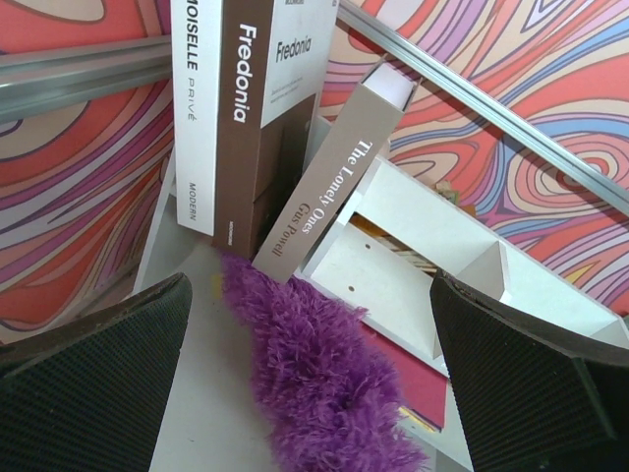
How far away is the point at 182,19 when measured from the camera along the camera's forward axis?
0.293 m

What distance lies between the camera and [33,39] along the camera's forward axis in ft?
0.923

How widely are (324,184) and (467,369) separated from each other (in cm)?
24.3

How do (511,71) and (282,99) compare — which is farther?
(511,71)

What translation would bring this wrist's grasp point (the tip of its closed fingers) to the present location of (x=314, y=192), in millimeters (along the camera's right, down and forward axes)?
(1, -57, 197)

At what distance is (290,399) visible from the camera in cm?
34.1

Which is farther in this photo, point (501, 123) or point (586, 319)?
point (501, 123)

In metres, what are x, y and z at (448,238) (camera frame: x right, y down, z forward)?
(0.177, 0.004, 0.510)

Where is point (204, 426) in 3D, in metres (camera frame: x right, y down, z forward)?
(-0.149, 0.258, 0.519)

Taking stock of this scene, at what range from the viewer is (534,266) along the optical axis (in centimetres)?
48.8

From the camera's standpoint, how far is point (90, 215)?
19.33 inches

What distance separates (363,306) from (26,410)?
1.346 ft

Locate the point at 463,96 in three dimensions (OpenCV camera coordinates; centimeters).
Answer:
(25.1, -23.4, 64.8)

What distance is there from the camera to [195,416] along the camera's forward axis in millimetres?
522

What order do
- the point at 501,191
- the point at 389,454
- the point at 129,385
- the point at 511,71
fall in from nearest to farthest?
the point at 129,385 → the point at 389,454 → the point at 511,71 → the point at 501,191

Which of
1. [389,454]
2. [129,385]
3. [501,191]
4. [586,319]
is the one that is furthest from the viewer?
[501,191]

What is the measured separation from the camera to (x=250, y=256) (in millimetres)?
409

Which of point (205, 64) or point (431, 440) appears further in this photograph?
point (431, 440)

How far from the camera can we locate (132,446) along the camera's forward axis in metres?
0.100

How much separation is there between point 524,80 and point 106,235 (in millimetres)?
702

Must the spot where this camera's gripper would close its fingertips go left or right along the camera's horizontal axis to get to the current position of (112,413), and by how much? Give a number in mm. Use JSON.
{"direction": "left", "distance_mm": 46}

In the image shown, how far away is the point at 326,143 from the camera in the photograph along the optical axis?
1.040ft

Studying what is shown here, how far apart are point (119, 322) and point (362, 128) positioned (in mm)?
249

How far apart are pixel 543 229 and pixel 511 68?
32.5 centimetres

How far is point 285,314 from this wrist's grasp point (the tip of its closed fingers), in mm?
241

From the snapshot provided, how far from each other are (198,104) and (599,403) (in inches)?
13.04

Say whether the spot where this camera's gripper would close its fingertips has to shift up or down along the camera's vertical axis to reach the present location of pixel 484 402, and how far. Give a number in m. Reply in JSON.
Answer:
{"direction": "down", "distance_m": 0.027}
